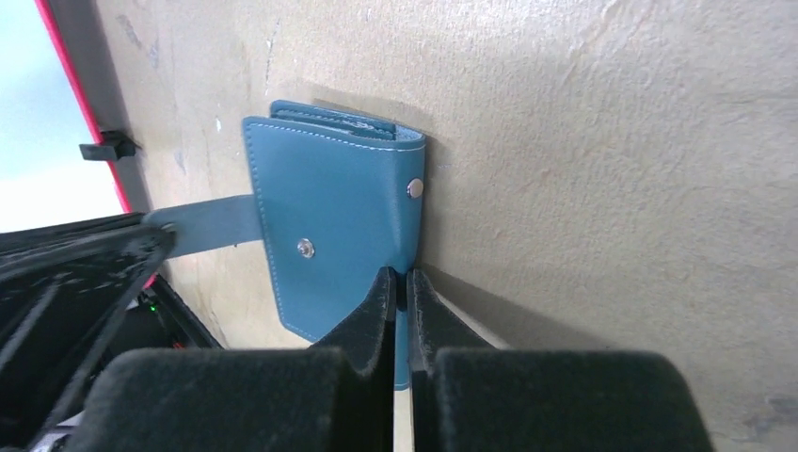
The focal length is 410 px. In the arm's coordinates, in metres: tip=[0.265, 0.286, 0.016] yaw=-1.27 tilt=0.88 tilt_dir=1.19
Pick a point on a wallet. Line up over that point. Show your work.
Wallet: at (336, 160)
Going straight down, the gripper lands at: (416, 267)
Gap right in the image: about -0.021 m
Gap up in the image: about 0.041 m
Image right, in the arm's axes = (cos(yaw), sin(yaw)) = (cos(-1.27), sin(-1.27)) = (0.296, -0.955)
Image up, in the arm's axes = (-sin(yaw), cos(yaw)) = (0.955, 0.296)
Move = gap right * image right + gap up * image up = -0.021 * (0.296, -0.955) + 0.041 * (0.955, 0.296) = (0.033, 0.032) m
Target = tip + move = (0.265, 0.286) + (0.033, 0.032) = (0.298, 0.318) m
Length of the move = sqrt(0.033^2 + 0.032^2) = 0.046 m
Lined up to begin with (within 0.02 m)? 0.046 >= 0.02, so no
